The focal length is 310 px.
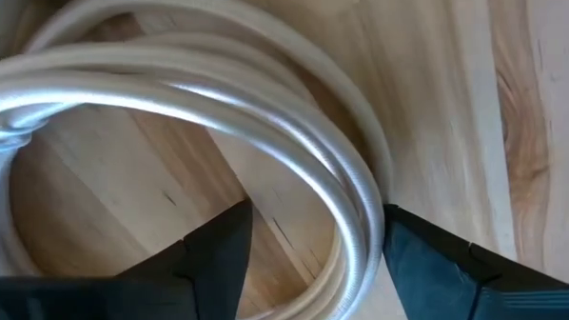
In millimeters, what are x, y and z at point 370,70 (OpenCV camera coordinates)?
(24, -25, 86)

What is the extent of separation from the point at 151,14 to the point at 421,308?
0.099 meters

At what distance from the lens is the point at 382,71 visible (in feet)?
0.282

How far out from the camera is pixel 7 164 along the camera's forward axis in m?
0.087

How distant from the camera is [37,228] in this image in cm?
10.1

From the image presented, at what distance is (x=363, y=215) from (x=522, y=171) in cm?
6.4

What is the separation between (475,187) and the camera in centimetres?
10.7

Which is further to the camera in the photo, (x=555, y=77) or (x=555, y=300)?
(x=555, y=77)

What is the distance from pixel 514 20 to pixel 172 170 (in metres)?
0.106

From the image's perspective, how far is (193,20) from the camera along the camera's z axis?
7.7cm

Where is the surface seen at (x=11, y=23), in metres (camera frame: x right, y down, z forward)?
(-0.064, -0.032, 0.074)

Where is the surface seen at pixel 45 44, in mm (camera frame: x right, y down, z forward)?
(-55, -27, 72)

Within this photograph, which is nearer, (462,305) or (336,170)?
(462,305)

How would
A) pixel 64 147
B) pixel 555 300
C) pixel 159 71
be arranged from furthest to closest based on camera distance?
pixel 64 147 → pixel 159 71 → pixel 555 300

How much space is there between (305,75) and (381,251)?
0.194 feet

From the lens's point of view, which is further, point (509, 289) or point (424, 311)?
point (424, 311)

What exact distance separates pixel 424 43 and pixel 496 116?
36mm

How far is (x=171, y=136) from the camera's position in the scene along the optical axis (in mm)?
91

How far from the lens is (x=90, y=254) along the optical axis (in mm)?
108

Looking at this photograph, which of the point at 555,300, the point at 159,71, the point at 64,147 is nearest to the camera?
the point at 555,300

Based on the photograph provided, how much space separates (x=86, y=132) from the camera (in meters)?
0.088

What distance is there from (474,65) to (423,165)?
0.033 meters

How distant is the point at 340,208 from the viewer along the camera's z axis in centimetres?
8.2
